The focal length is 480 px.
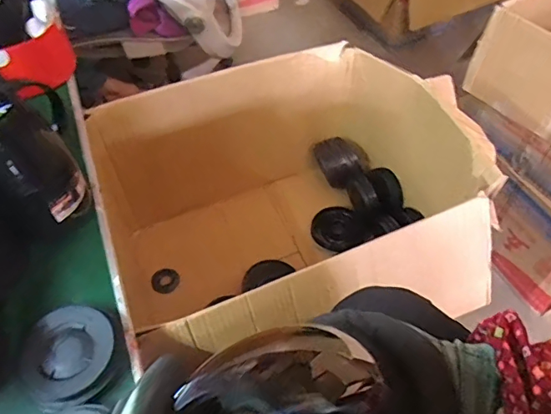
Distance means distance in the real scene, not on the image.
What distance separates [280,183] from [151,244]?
35.6cm

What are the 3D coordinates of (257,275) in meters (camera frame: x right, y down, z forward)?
(-0.038, 0.146, 1.030)

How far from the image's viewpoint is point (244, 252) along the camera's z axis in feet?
3.642

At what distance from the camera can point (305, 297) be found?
68.4 centimetres

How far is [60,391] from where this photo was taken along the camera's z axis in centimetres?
53.0

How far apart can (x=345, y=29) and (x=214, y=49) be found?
121.3 centimetres

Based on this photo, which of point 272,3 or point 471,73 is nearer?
point 471,73

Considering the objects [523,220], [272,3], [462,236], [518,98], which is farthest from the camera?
[272,3]

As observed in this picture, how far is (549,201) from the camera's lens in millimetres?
1179

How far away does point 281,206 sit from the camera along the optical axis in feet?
3.891

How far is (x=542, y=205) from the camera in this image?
1.207m

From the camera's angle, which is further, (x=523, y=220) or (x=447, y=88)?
(x=523, y=220)

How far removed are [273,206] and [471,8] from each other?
157.5cm

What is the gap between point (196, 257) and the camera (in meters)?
1.118

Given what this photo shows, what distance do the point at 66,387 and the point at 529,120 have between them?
3.578 feet

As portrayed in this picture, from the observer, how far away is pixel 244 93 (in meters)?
1.117

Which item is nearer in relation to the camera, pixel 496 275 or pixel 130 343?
pixel 130 343

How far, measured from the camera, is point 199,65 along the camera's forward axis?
188.0cm

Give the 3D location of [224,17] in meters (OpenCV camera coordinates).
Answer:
(-0.183, -0.686, 1.743)

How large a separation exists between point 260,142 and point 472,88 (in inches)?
21.48

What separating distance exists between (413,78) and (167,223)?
0.664m

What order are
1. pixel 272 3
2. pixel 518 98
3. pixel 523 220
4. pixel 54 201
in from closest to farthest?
pixel 54 201 → pixel 518 98 → pixel 523 220 → pixel 272 3

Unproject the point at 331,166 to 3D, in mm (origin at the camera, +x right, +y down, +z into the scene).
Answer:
(136, -97, 1156)
